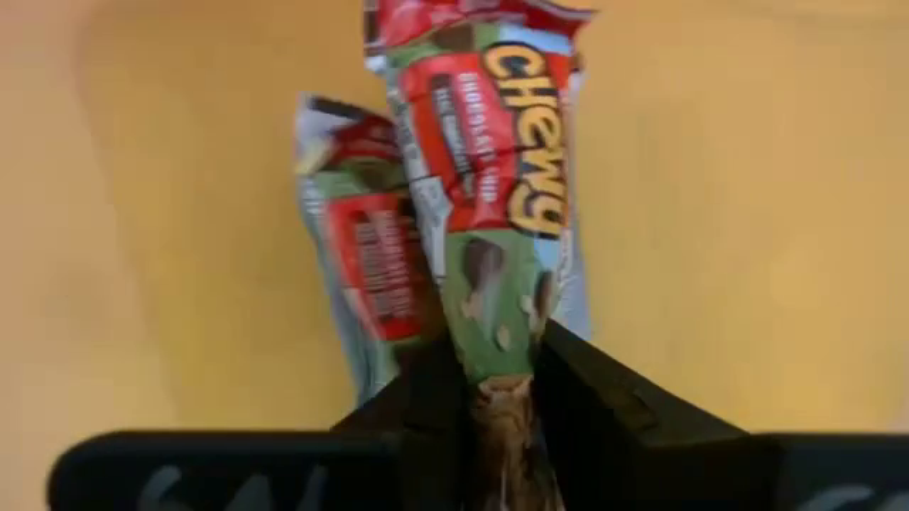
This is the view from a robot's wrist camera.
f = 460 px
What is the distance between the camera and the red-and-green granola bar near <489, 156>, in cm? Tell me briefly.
Close to 7.8 centimetres.
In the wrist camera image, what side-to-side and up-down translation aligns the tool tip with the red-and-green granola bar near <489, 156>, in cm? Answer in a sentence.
Go 0.5 centimetres left and 4.4 centimetres up.
